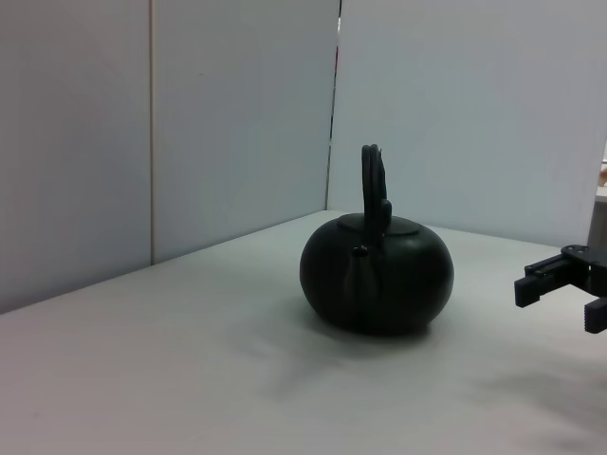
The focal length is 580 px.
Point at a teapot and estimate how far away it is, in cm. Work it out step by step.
Location: (379, 270)
Opposite edges: (330, 221), (451, 292)
Span in the image = √((451 − 330)² + (292 − 221)²) = 140 px
Physical span ≈ 11.8 cm
Depth = focal length × physical span / span in the image = 580 × 11.8 / 140 = 48.9 cm
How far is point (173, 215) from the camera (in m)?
0.656
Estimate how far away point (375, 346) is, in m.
0.468
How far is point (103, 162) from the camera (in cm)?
56.1
